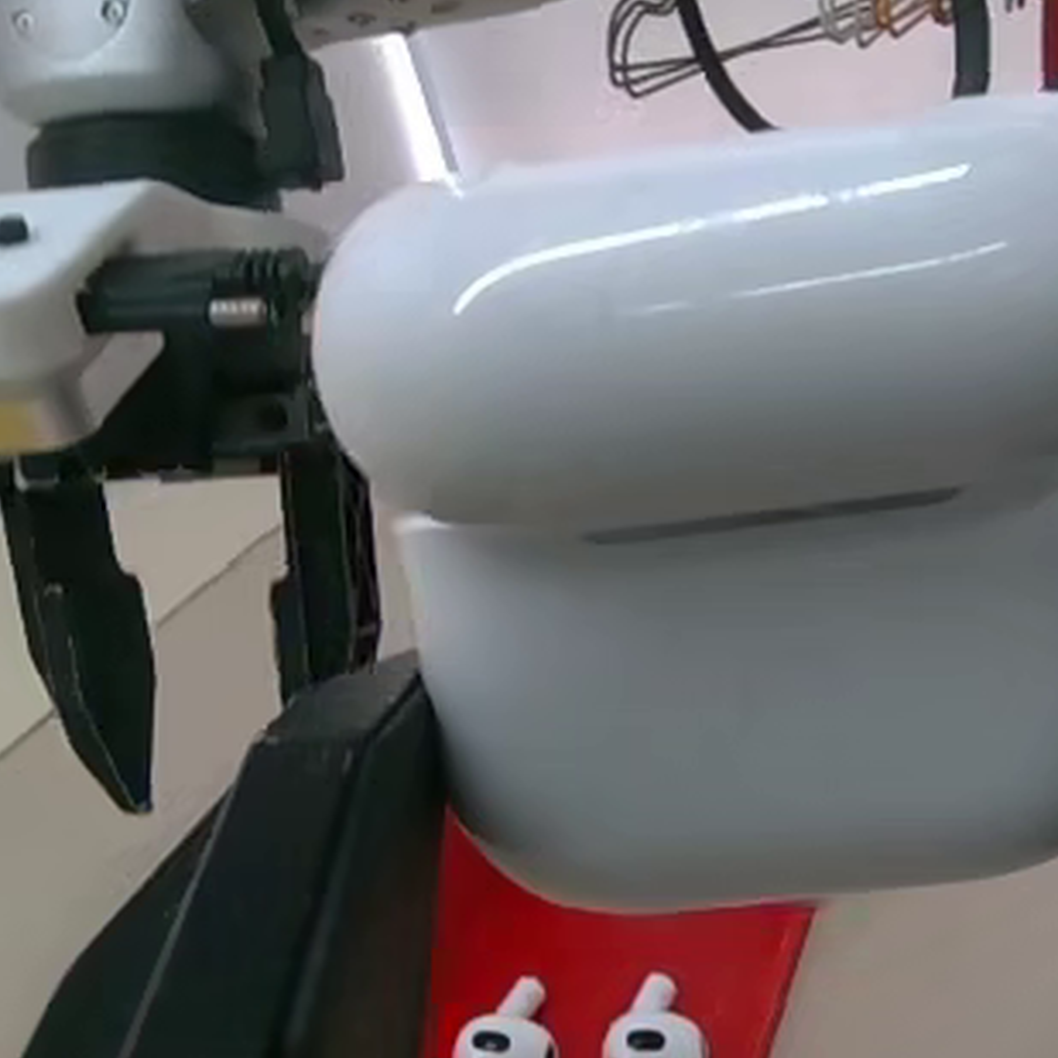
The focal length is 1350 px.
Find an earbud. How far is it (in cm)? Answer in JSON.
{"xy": [655, 1049], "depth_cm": 22.4}
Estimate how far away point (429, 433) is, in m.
0.074
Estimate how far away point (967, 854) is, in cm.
8.9
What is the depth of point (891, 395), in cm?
7.2
